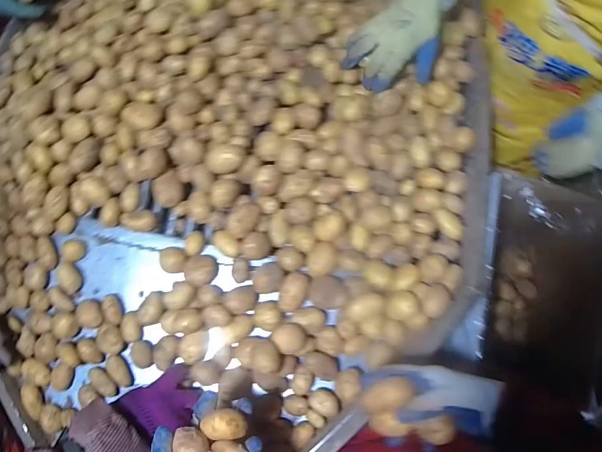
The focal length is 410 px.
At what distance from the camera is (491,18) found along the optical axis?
64.0 centimetres

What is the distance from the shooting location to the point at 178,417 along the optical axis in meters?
0.482

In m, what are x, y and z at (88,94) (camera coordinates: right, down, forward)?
(-0.341, -0.187, 0.550)

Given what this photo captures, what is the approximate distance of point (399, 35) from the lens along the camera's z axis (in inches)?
22.01

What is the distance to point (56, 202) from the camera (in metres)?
0.541

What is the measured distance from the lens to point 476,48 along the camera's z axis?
676mm

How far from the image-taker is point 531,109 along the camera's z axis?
26.56 inches

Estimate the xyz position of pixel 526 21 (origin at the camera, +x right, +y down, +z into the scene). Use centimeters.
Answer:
(36.1, -34.8, 54.8)

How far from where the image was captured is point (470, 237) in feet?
1.940

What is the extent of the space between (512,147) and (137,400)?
894 mm

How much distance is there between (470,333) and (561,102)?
18.25 inches

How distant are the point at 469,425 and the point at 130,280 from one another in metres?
0.507

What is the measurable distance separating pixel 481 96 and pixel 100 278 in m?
0.707

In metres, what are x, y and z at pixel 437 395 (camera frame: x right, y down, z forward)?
(0.134, 0.181, 0.388)

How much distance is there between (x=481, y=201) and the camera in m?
0.604

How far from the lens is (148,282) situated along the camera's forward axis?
0.580 meters
